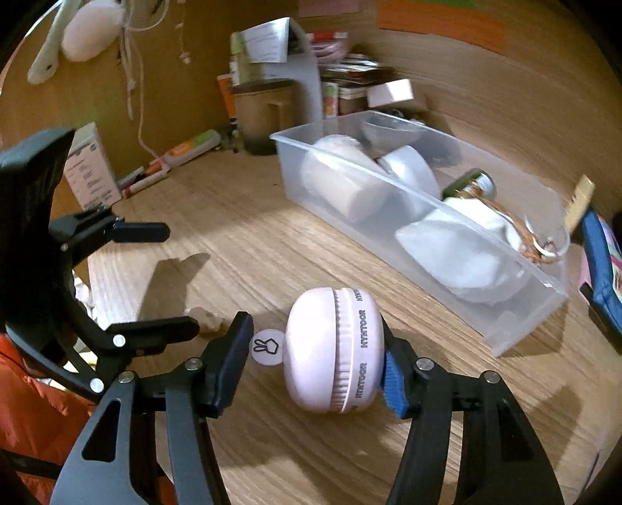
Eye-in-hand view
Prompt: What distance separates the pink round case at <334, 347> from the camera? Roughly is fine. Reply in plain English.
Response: About 8 centimetres from the camera.

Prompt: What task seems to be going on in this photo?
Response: Picking up a small round case with a gripper

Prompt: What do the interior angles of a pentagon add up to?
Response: 540 degrees

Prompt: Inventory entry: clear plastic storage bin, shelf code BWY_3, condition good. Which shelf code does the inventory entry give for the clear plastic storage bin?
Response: The shelf code given for the bin is BWY_3.

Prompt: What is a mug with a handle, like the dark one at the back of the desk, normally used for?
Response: It is normally used for holding drinks such as coffee or tea.

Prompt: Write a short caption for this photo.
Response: Robot gripper holding a small round case above a wooden desk

